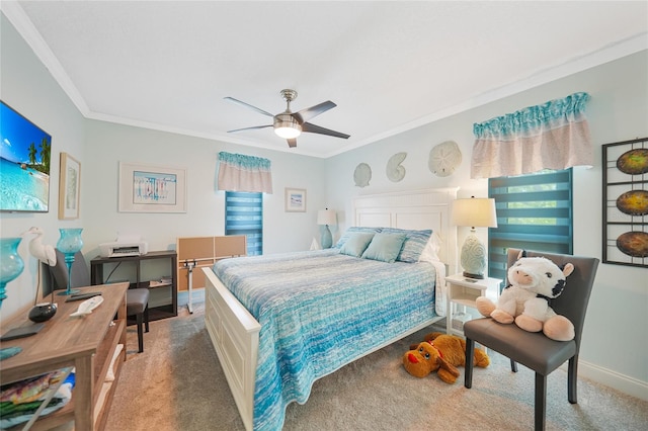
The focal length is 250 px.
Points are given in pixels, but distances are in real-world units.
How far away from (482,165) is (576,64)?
1.02 metres

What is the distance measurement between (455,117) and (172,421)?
381 centimetres

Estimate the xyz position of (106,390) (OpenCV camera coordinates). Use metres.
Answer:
(-1.43, 1.15, 1.63)

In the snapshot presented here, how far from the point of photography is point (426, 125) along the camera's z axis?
129 inches

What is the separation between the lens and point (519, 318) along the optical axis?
1.74 m

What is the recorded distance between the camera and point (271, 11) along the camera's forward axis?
1592mm

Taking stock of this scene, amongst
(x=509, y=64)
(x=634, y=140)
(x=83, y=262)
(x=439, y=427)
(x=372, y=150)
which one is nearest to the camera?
(x=439, y=427)

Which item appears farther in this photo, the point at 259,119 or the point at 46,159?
the point at 259,119

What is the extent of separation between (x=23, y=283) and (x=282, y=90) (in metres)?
2.50

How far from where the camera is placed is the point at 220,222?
3.99 meters

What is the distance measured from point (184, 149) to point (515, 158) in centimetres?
419

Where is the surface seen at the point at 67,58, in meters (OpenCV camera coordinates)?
(-2.12, -1.30, 2.04)

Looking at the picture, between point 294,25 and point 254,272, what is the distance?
6.53ft

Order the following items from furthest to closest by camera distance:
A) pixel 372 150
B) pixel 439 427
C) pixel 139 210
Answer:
pixel 372 150
pixel 139 210
pixel 439 427

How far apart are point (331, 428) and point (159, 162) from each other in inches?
149

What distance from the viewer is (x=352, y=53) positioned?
1998 millimetres

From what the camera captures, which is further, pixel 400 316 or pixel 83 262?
pixel 83 262

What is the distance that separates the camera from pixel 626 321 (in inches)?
73.6

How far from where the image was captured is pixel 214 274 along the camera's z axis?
8.95 feet

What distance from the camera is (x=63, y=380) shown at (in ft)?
3.67

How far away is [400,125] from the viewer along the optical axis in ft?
11.7

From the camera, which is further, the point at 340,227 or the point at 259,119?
the point at 340,227

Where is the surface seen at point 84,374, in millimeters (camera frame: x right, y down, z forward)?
(-1072, 714, 1107)
